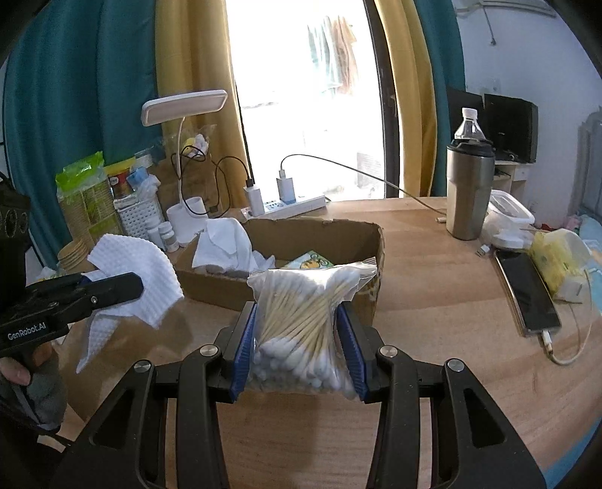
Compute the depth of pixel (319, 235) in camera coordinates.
The distance from the camera to pixel (319, 235) is 32.0 centimetres.
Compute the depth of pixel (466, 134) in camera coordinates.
The distance from the camera to pixel (466, 134) is 32.4 centimetres.
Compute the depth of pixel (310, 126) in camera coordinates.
The distance from the camera to pixel (310, 126) is 163.8 centimetres.
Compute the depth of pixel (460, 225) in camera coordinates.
The distance from the camera to pixel (460, 225) is 32.1 centimetres.
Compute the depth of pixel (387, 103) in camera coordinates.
The distance from the camera to pixel (387, 103) is 99.6 centimetres.
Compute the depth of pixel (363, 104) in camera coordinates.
The distance from the camera to pixel (363, 104) is 137.9 centimetres.
